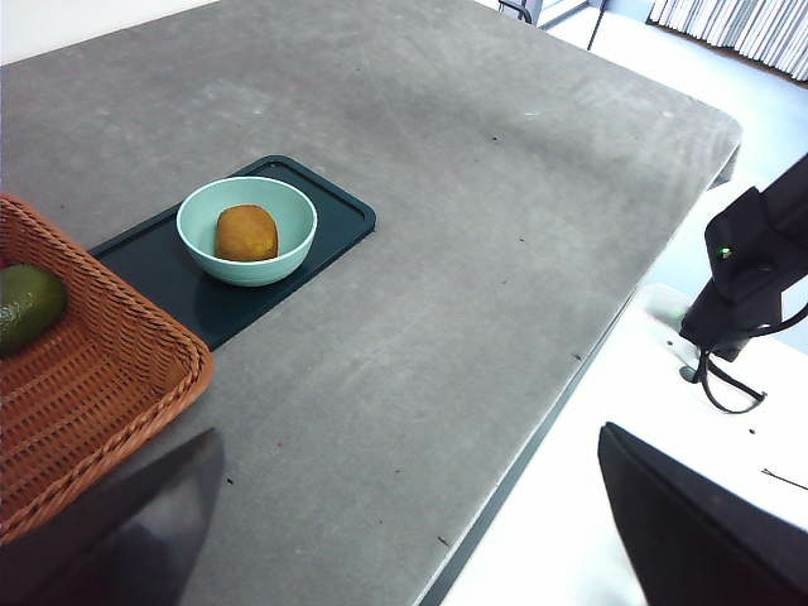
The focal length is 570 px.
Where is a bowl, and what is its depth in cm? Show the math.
Location: (202, 227)
Opposite edges: (177, 232), (314, 232)
Size in the image = 314 - 177 = 137 px
Actual size ≈ 11.8 cm
Distance from the camera = focal length * actual size / size in the image = 570 * 11.8 / 137 = 49.1 cm
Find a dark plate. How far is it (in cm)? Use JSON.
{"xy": [331, 211], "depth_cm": 62.5}
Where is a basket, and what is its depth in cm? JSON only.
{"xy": [114, 368], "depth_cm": 45.1}
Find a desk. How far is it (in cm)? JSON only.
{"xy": [481, 188], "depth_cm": 69.1}
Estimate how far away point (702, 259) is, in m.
0.658
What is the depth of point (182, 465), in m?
0.104
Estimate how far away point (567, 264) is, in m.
0.620
